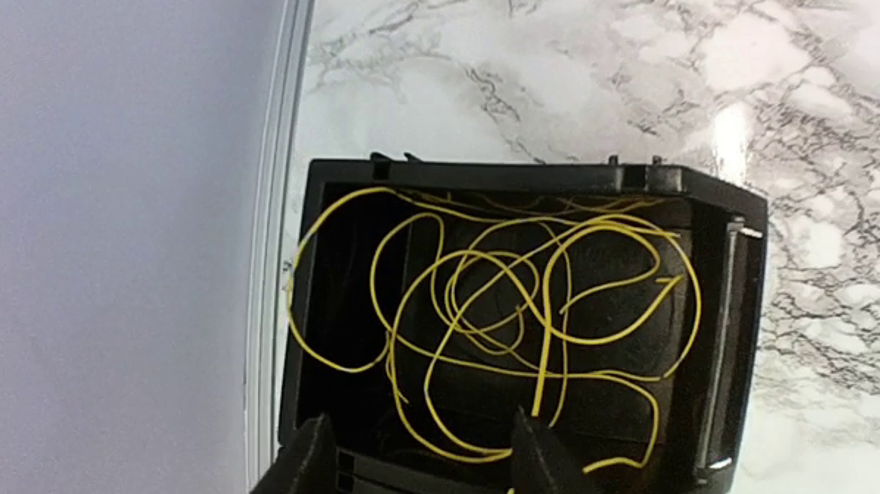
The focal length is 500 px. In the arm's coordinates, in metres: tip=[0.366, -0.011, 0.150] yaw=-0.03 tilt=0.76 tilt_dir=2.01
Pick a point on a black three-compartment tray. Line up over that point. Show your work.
Black three-compartment tray: pixel (392, 481)
Spot straight below the gripper: (541, 362)
Gap right in the picture ≈ -0.041 m
Gap up in the picture ≈ -0.037 m
Picture right, in the arm's axes = (cos(yaw), sin(yaw)) = (cos(-0.03), sin(-0.03)) = (1.000, -0.030)
Picture up, in the arm's axes = (-sin(yaw), cos(yaw)) = (0.030, 1.000)
Move = gap right × picture right + gap up × picture up = -0.041 × (1.000, -0.030) + (-0.037) × (0.030, 1.000) = (-0.042, -0.036) m
Goal = tip + move = (0.366, -0.011) + (-0.042, -0.036) = (0.324, -0.047) m
Length of the move = √((-0.042)² + (-0.036)²) = 0.055 m
Already lined up (within 0.02 m)? 0.055 ≥ 0.02, so no
